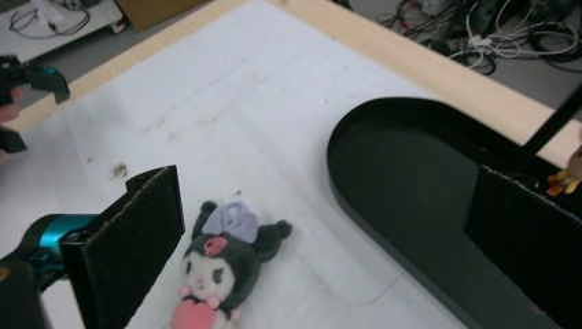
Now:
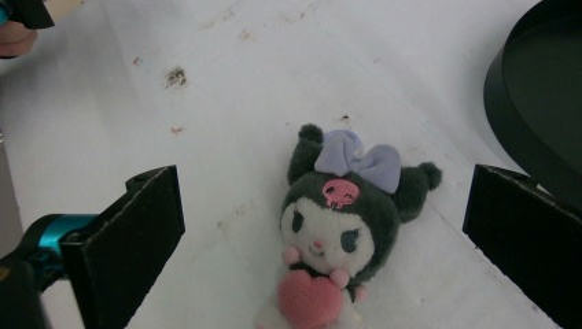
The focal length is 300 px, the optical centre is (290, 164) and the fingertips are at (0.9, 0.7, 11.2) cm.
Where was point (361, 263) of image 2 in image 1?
[225, 290]
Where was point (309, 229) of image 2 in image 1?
[194, 271]
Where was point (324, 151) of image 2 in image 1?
[209, 220]
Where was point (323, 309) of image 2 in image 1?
[199, 323]
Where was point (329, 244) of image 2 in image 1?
[205, 279]
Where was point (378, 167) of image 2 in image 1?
[241, 227]
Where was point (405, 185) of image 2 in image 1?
[262, 237]
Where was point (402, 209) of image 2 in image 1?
[260, 252]
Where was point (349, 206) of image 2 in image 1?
[218, 253]
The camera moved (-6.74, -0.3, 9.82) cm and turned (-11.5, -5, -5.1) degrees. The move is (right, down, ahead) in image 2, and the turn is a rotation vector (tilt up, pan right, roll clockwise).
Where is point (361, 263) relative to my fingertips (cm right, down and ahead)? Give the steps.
In image 1: (225, 290)
Lens distortion: small
Without the rotation = (225, 290) rotated by (11.5, 5, 5.1) degrees = (247, 218)
Disparity in x = 247 - 361 = -114 px
Pixels from centre = 247 - 290 = -43 px
Depth = (focal length * move right - pixels from centre * move ahead) / disparity = (300 * (-6.74) - (-43) * 9.82) / (-114) = (-2022 - (-422.26)) / (-114) = -1599.74 / (-114) = 14.0 cm
Right of the camera = (x - centre x) * depth / focal length = (361 - 290) * 14.0 / 300 = 3.3 cm
Down from the camera = (y - centre y) * depth / focal length = (263 - 164) * 14.0 / 300 = 4.6 cm
Offset = (right, down, depth) - fingertips = (3.3, 4.6, 14.0) - (0.9, 0.7, 11.2) = (2.4, 3.9, 2.8) cm
Would the fingertips close on that exact spot? no
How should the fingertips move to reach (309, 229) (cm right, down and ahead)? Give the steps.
In image 1: (194, 271)
Lens distortion: small
Without the rotation = (194, 271) rotated by (11.5, 5, 5.1) degrees = (220, 198)
Disparity in x = 220 - 309 = -89 px
Pixels from centre = 220 - 290 = -70 px
Depth = (focal length * move right - pixels from centre * move ahead) / disparity = (300 * (-6.74) - (-70) * 9.82) / (-89) = (-2022 - (-687.4)) / (-89) = -1334.6 / (-89) = 15.0 cm
Right of the camera = (x - centre x) * depth / focal length = (309 - 290) * 15.0 / 300 = 0.9 cm
Down from the camera = (y - centre y) * depth / focal length = (229 - 164) * 15.0 / 300 = 3.2 cm
Offset = (right, down, depth) - fingertips = (0.9, 3.2, 15.0) - (0.9, 0.7, 11.2) = (0.0, 2.5, 3.8) cm
Would the fingertips close on that exact spot? no
